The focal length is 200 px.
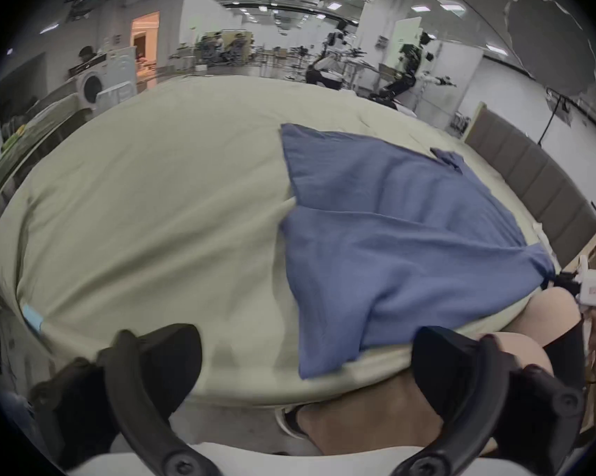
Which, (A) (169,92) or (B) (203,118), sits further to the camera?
(A) (169,92)

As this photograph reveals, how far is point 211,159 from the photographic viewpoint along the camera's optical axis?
232 millimetres

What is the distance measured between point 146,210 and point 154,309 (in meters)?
0.106

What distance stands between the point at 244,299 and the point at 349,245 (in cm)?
10.0

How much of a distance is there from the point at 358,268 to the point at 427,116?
11.946ft

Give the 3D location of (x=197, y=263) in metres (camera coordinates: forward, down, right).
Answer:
(0.144, 0.020, -0.079)

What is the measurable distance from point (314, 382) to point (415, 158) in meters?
0.433

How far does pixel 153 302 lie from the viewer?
4.58 inches

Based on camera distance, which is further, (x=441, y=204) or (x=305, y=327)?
(x=441, y=204)

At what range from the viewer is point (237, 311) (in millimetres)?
128

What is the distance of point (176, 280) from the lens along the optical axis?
5.15 inches

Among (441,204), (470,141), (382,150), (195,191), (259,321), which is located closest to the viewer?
(259,321)

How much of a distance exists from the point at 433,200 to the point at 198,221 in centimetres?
31.7

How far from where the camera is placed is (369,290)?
144mm

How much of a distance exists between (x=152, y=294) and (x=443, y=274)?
0.266 meters

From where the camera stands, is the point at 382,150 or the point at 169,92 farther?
the point at 169,92

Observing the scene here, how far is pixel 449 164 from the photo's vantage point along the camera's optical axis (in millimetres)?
415

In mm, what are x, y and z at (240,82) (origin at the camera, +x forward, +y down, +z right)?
(630, -639, -248)

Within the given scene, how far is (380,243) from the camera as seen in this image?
0.181 m

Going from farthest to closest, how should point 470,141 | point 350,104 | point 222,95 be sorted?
point 470,141, point 350,104, point 222,95

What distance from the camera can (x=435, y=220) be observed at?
0.226 metres

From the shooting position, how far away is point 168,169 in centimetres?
20.7

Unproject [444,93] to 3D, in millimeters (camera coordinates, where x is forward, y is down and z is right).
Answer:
(1873, -2180, 2177)
